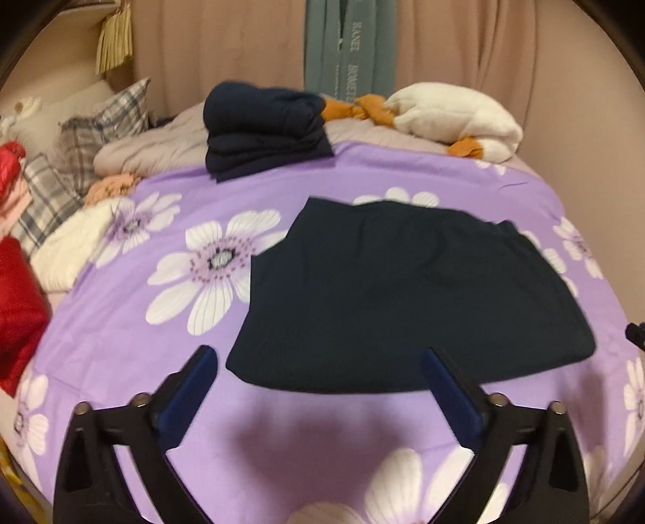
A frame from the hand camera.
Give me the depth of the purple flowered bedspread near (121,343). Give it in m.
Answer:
0.23 metres
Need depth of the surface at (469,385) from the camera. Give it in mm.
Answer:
75 millimetres
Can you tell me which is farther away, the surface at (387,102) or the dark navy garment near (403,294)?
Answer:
the surface at (387,102)
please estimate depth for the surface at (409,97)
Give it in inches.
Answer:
22 inches
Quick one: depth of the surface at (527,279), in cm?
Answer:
29 centimetres
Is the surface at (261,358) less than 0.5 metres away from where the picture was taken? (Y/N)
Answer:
Y
